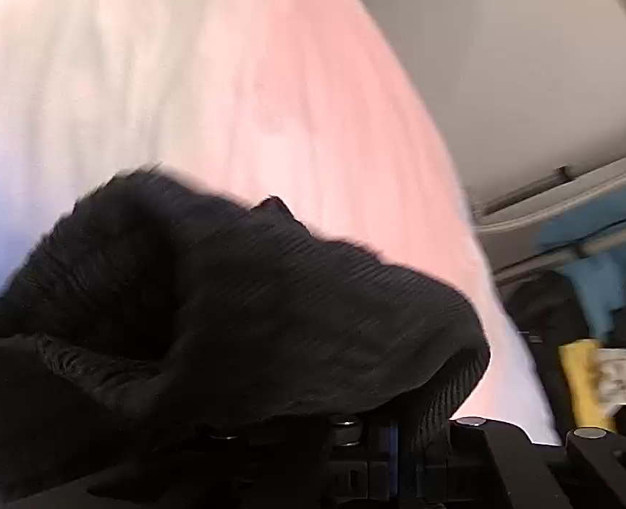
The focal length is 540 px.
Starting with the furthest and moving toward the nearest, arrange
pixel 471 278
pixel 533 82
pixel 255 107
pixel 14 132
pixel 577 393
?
pixel 533 82 > pixel 577 393 > pixel 471 278 > pixel 255 107 > pixel 14 132

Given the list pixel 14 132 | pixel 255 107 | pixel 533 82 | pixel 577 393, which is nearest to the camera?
pixel 14 132

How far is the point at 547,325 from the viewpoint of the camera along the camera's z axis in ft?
3.092

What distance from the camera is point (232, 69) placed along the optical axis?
329 millimetres

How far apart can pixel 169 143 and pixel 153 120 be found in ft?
0.053

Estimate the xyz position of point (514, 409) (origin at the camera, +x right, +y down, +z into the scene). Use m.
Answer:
(0.168, 0.133, 0.428)

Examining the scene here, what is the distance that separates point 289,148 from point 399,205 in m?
0.103

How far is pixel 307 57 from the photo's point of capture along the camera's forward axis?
0.381m

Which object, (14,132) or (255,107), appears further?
(255,107)

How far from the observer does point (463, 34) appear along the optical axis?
4.616 ft

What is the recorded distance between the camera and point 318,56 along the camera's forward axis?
1.276 ft

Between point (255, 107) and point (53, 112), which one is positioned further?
point (255, 107)

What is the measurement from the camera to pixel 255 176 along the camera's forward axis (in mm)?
325

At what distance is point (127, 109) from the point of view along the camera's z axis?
0.897 feet

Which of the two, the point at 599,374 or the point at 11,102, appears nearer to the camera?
the point at 11,102

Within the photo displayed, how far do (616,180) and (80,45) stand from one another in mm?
1033

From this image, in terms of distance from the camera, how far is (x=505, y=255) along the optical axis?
1206 millimetres

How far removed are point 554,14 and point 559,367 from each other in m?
0.927

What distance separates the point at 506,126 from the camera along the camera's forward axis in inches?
54.77

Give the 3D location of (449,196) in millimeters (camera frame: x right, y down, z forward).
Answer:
(117, -50, 459)

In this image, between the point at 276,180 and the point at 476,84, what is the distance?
1.255m

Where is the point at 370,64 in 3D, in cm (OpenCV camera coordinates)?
(4.4, -15.8, 43.2)

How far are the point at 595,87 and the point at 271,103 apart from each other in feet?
3.889
